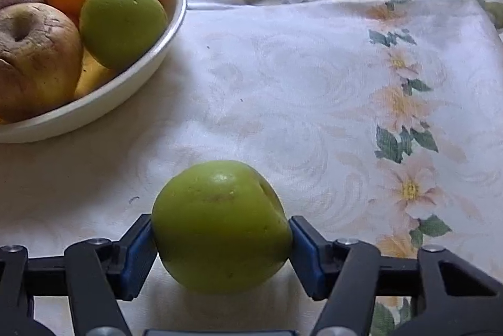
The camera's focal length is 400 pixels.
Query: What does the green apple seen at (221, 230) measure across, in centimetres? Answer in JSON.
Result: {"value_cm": 4.1}
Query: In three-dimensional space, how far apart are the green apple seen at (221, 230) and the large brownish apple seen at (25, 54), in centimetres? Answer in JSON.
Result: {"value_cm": 13.9}
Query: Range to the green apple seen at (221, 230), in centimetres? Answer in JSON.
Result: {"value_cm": 11.1}
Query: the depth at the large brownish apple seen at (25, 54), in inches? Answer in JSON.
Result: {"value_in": 7.1}
